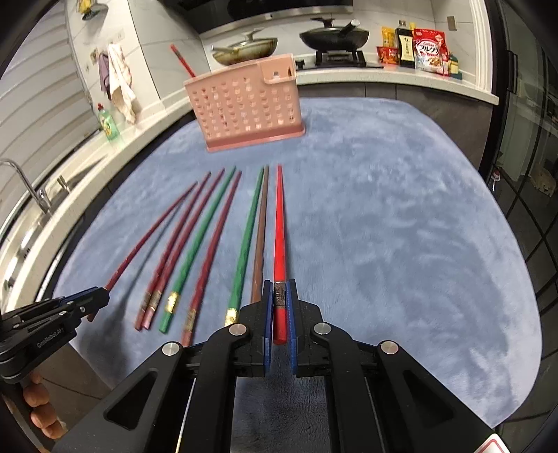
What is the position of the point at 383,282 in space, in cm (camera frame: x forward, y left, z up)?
(15.4, -8.0, -3.8)

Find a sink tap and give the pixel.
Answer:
(42, 200)

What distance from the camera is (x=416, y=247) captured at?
166mm

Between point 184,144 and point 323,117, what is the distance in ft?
1.064

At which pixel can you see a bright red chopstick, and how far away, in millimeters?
(280, 226), 198 millimeters

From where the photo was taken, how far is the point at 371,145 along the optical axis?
0.945 feet

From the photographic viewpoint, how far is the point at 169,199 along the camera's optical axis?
290 millimetres

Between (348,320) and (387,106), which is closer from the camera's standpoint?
(348,320)

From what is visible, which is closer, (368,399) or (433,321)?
(368,399)

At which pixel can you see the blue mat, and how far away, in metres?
[401, 208], 0.198 metres

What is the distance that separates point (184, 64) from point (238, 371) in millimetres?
458

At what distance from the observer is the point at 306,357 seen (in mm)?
63

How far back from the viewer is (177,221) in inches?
9.86

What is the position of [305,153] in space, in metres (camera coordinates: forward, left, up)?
(0.300, -0.036, 0.119)

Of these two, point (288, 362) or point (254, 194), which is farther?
point (254, 194)

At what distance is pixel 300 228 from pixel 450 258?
0.149 meters

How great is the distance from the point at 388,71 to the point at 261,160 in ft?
2.151

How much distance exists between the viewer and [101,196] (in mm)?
395

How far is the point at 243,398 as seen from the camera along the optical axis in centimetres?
11.5

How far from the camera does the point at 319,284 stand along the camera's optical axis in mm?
165
